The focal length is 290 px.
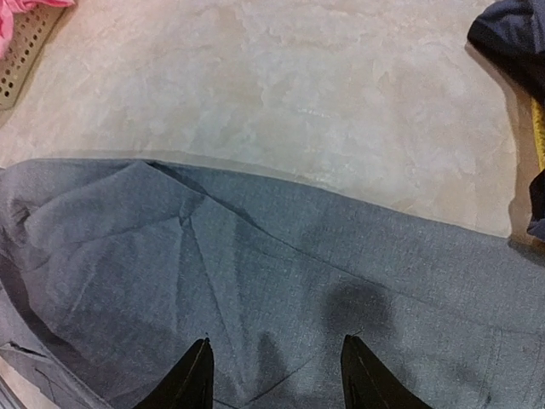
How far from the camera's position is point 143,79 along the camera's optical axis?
242mm

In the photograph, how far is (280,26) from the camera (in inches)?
8.79

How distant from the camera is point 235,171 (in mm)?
185

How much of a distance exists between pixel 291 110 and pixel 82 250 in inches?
7.51

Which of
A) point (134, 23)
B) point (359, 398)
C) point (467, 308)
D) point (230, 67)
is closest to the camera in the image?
point (359, 398)

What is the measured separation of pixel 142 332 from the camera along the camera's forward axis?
167 mm

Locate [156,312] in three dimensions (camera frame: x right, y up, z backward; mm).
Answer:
(-79, -73, -176)

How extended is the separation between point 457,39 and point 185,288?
294mm

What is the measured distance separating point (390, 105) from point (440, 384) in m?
0.194

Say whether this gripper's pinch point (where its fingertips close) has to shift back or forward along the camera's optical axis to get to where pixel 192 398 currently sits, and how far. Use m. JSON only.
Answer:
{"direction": "back", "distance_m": 0.023}

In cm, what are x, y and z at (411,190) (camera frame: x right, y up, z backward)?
(9.0, 0.8, -17.6)

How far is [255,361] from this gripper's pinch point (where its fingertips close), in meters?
0.085

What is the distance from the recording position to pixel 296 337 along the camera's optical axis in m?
0.164

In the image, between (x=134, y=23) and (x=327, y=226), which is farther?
(x=134, y=23)

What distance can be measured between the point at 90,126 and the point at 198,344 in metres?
0.258

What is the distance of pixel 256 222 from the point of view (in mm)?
179

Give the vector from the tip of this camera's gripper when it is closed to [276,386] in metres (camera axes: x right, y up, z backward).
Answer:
(0.000, -0.061, -0.063)

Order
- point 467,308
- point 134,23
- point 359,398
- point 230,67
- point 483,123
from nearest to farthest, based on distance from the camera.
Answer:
1. point 359,398
2. point 467,308
3. point 483,123
4. point 230,67
5. point 134,23

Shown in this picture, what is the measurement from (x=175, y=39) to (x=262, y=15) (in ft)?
0.292

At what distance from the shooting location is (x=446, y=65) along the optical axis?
0.613 ft

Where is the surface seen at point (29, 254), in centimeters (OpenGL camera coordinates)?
(-22.7, -4.7, -20.0)

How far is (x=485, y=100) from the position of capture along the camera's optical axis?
175 mm

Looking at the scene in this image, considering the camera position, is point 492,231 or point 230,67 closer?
point 492,231

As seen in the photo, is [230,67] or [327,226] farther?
[230,67]

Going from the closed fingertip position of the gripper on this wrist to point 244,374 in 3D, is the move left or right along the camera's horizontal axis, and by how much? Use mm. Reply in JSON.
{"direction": "left", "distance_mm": 20}

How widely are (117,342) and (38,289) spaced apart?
9.8 centimetres

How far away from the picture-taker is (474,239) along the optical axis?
0.511 feet
